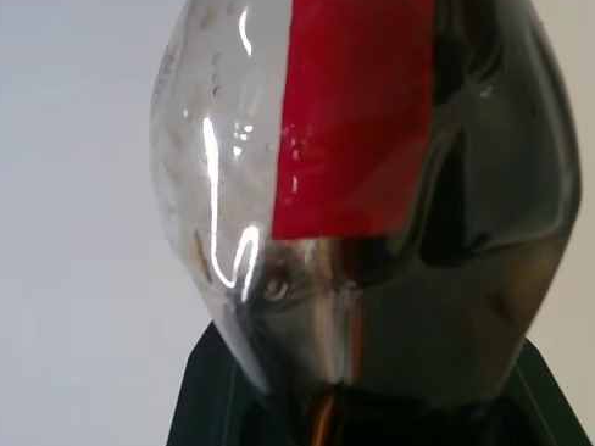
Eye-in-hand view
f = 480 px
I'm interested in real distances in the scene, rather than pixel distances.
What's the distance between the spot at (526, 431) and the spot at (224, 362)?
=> approximately 4.2 centimeters
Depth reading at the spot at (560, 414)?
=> approximately 6.5 centimeters
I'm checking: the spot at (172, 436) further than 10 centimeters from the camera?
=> no
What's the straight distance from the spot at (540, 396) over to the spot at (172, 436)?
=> approximately 5.0 centimeters
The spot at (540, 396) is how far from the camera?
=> approximately 6.8 centimeters
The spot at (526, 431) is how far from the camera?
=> approximately 6.5 centimeters
